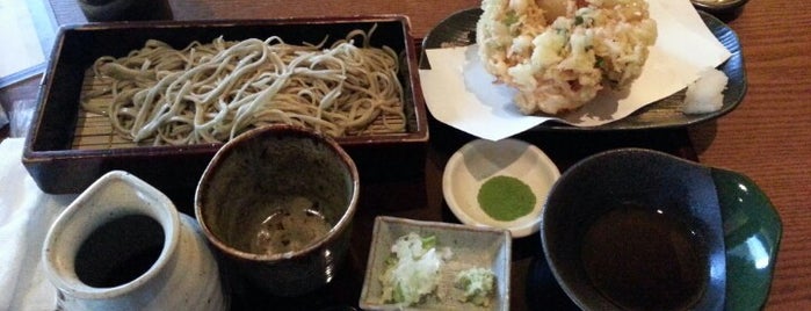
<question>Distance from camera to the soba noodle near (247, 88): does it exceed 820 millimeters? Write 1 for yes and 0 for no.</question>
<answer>0</answer>
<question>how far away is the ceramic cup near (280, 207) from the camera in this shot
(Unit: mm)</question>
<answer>roughly 461 millimeters</answer>
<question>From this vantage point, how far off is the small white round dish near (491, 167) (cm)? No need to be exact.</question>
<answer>roughly 51 centimeters</answer>
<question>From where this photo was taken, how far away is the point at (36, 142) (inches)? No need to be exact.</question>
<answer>roughly 18 inches</answer>
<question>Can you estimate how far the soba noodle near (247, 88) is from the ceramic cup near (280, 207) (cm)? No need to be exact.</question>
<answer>roughly 9 centimeters</answer>
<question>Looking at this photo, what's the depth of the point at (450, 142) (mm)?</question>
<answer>roughly 519 millimeters</answer>
